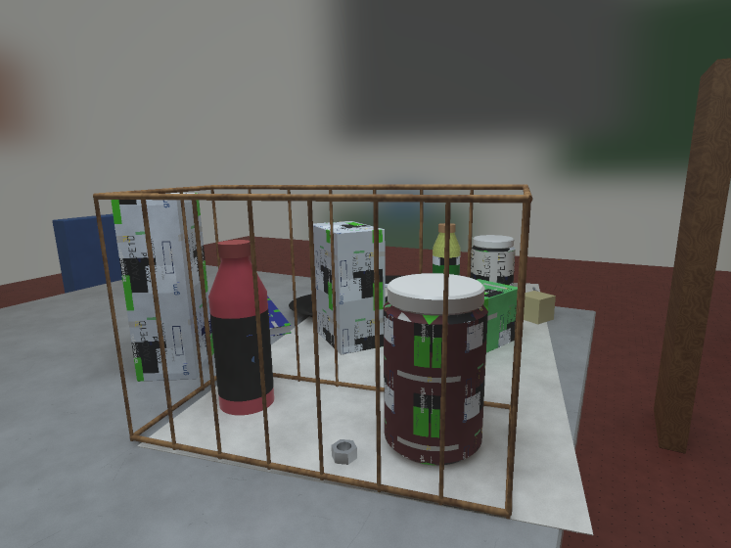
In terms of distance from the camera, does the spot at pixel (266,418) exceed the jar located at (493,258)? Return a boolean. False
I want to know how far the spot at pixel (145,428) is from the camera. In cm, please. Approximately 42.6 cm.
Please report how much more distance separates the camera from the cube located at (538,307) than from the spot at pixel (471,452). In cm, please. About 31.4 cm.
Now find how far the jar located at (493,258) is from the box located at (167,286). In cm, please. ~56.8 cm
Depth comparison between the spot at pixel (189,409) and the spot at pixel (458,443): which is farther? I think the spot at pixel (189,409).
